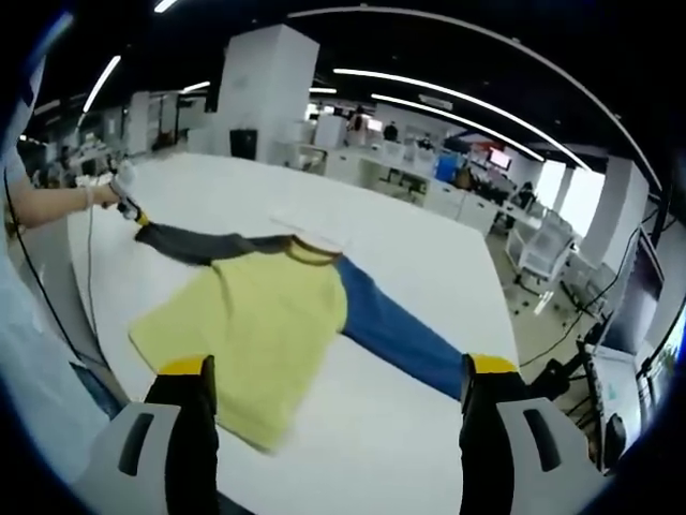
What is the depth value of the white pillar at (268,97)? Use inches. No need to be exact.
90 in.

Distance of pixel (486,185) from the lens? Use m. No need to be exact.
2.01 m.

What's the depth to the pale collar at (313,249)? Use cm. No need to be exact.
54 cm.

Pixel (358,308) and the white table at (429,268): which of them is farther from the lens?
The white table at (429,268).

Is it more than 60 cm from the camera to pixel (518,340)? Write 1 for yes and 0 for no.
1

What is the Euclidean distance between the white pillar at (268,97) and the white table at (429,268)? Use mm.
2951 mm.

